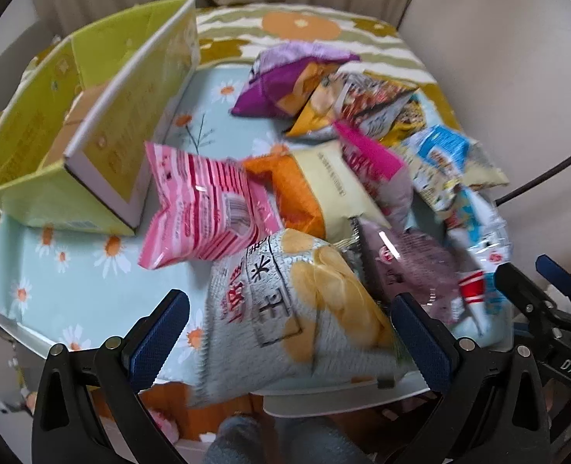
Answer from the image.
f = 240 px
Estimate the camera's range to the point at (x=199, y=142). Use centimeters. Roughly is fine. Roughly 28cm.
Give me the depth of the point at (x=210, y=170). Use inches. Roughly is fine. Roughly 8in.
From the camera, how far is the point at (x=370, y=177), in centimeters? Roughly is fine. Roughly 20cm.
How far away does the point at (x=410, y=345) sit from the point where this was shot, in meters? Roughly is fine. Roughly 0.09m.
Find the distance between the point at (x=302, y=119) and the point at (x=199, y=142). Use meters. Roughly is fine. Roughly 0.13m.
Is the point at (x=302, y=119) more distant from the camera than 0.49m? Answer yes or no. No.
